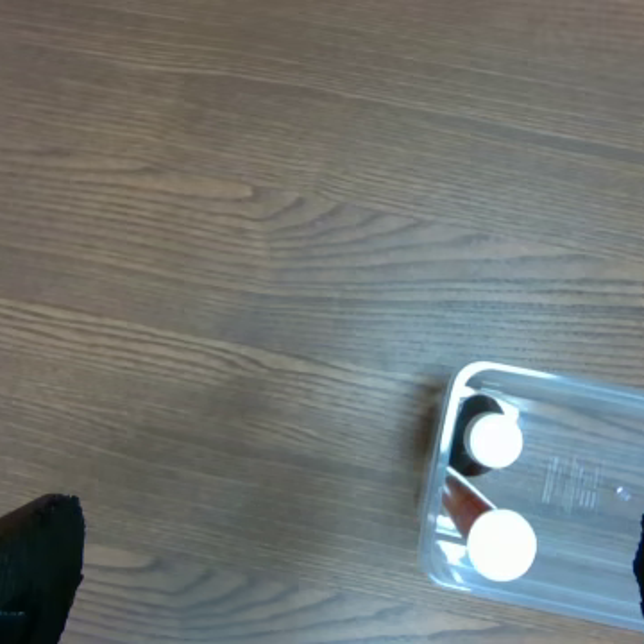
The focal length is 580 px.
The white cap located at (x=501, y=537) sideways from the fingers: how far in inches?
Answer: right by 2.8 in
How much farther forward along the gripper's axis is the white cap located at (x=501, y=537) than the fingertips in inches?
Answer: 5.5 in
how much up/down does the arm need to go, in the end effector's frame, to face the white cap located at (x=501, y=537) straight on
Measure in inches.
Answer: down by 5.9 in
